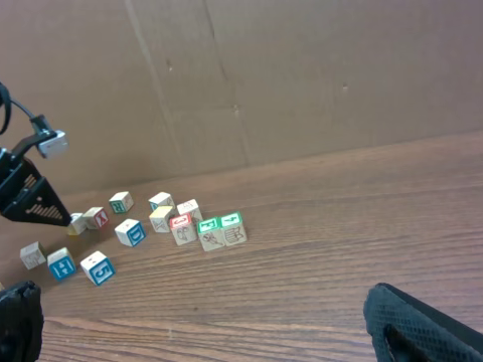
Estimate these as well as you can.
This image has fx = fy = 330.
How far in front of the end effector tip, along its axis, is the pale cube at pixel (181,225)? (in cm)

About 32.3 centimetres, forward only.

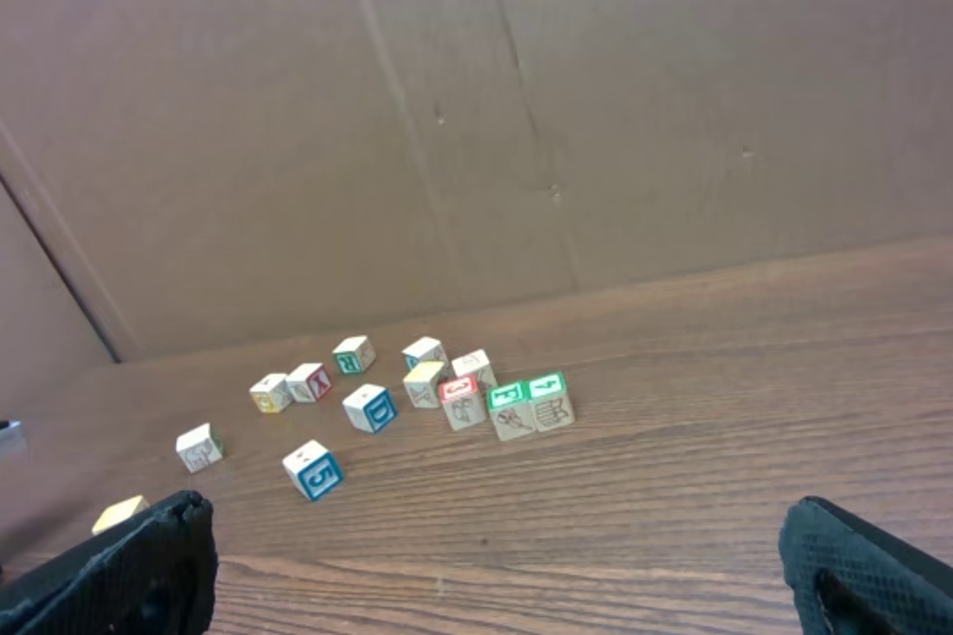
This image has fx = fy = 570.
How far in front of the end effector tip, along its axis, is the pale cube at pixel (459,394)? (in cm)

About 32.5 centimetres, forward only.

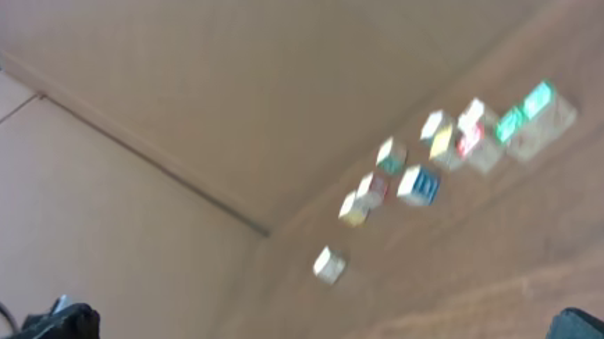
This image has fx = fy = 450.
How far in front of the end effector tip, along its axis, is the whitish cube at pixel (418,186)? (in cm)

About 37.7 centimetres, forward only.

